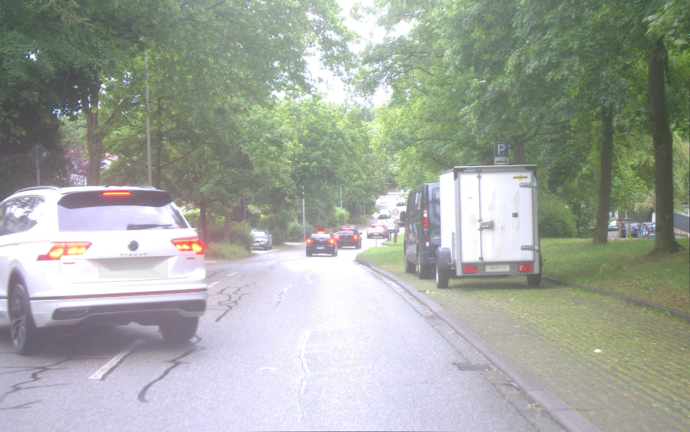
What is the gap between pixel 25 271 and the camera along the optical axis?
1145 centimetres

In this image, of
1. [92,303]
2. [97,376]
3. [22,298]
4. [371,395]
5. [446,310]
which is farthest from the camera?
[446,310]

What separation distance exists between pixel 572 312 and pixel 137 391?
25.3ft

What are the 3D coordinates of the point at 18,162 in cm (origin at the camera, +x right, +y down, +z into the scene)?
(-837, -126, 3179)

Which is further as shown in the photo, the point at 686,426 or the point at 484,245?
the point at 484,245

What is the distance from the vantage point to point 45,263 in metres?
11.6

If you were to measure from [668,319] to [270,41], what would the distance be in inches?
683

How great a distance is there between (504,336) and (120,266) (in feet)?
14.6

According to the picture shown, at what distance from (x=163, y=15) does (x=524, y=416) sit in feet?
72.4

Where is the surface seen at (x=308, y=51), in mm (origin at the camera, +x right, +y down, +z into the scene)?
(-842, -3878, 30103)

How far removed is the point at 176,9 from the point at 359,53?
5942 mm

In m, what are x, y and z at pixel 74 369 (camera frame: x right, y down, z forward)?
(-2.39, 1.40, 10.96)

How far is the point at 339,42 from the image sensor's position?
3482 centimetres

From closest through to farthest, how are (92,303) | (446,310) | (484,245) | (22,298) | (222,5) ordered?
1. (92,303)
2. (22,298)
3. (446,310)
4. (484,245)
5. (222,5)

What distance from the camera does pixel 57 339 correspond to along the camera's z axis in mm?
11484

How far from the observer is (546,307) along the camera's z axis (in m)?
16.5

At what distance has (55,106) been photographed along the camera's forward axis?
32.3 meters

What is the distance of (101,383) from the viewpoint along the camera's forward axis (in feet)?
32.8

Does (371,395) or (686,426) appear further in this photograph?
(371,395)

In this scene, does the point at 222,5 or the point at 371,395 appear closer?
the point at 371,395

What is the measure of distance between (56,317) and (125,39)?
20.0 metres

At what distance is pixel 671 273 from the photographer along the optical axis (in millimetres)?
19048

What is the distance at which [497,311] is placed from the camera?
16.3 metres
